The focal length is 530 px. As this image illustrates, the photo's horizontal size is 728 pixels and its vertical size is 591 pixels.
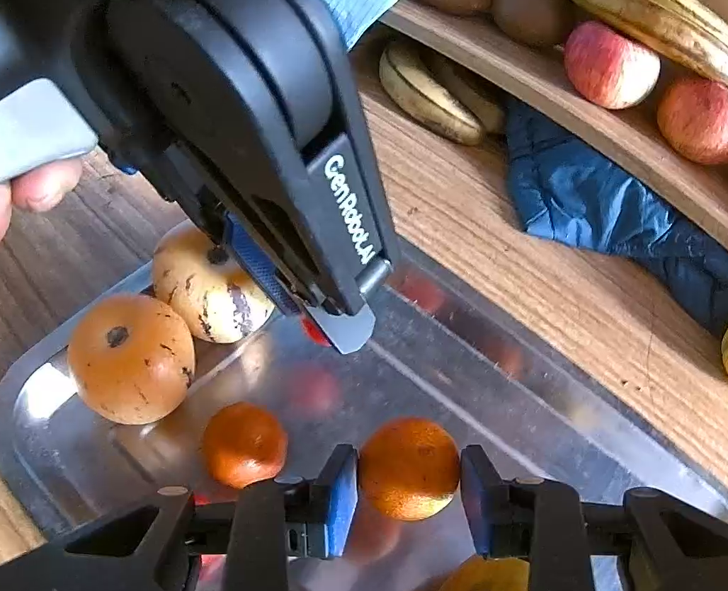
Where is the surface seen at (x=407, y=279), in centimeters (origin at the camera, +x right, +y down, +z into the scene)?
(2.0, -0.7, 24.8)

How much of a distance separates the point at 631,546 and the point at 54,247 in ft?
0.833

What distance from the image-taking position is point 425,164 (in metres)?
0.327

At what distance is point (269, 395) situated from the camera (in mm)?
204

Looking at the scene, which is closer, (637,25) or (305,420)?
(305,420)

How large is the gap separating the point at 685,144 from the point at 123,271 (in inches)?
12.77

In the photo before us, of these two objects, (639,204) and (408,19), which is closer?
(639,204)

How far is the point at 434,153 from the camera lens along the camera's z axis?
0.338m

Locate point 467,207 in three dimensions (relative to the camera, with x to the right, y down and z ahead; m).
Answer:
(0.061, -0.053, 0.309)

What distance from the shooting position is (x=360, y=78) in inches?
15.01

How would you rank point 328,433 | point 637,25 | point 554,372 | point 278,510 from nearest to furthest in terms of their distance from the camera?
point 278,510 → point 328,433 → point 554,372 → point 637,25

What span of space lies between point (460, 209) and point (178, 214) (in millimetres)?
158

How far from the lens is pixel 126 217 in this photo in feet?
0.804

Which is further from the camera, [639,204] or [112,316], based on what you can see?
[639,204]

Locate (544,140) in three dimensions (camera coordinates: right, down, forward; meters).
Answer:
(0.114, -0.101, 0.316)

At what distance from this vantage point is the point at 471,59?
0.313 metres

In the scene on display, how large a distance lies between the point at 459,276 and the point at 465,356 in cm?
5.1

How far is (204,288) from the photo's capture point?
18.2cm

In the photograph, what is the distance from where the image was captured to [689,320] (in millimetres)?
292

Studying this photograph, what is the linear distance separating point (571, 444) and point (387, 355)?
3.58 inches

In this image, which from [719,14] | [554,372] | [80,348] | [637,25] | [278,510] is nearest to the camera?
[278,510]

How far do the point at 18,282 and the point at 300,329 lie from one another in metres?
0.135

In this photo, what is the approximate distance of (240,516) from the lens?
7.9cm
